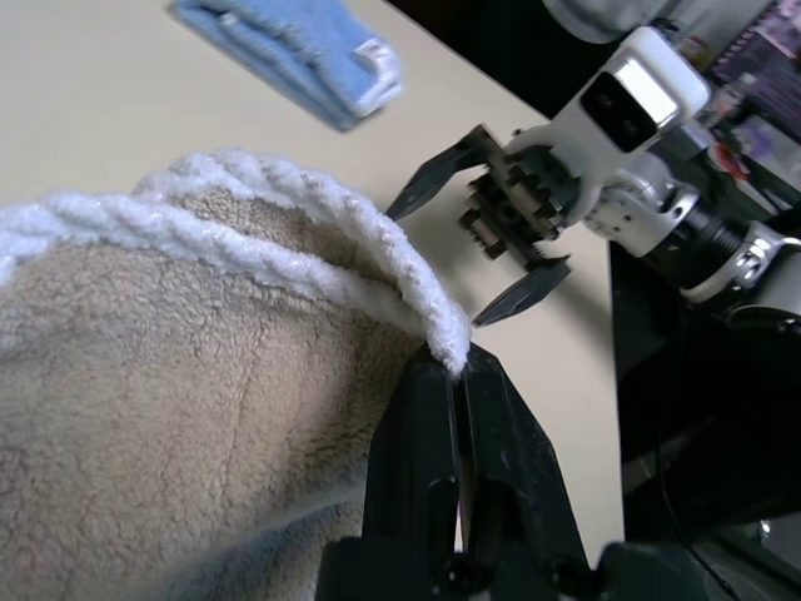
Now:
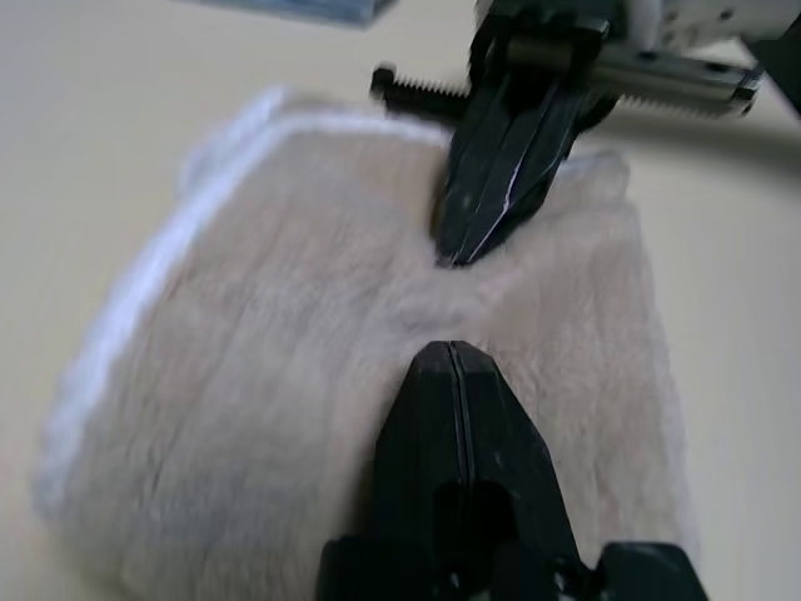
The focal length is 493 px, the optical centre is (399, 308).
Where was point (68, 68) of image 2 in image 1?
[51, 89]
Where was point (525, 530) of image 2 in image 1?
on the gripper
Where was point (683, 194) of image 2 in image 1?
hidden
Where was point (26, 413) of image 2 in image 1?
out of view
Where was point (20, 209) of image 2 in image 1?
out of view
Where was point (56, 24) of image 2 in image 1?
[51, 25]
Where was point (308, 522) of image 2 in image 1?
out of view
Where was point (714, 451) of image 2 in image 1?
out of view
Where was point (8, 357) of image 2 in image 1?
out of view
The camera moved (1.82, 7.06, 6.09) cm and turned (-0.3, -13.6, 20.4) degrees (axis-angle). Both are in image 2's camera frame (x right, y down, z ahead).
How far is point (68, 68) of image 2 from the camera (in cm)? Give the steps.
In image 1: (51, 89)
Lens distortion: small
Corrected for the turn = (51, 89) rotated by (0.3, 13.6, -20.4) degrees = (156, 214)
Shift in y = 214 - 68 = 146 px
Pixels from centre = 214 - 308 = -94 px
Depth = (focal length * move down - pixels from centre * move ahead) / shift = (493 * 7.06 - (-94) * 6.09) / 146 = (3480.58 - (-572.46)) / 146 = 4053.04 / 146 = 27.8 cm
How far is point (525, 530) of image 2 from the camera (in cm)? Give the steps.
In image 1: it moves with the camera, so can't triangulate
Depth by eye ~ 9.0 cm
